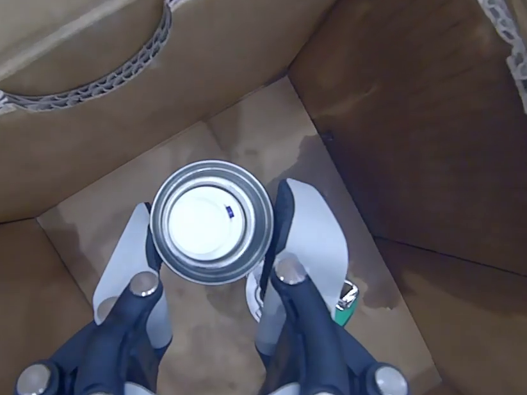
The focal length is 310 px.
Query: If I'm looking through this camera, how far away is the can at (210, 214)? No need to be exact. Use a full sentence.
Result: The can at (210, 214) has a depth from the camera of 10 centimetres.
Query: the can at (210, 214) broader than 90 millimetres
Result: no
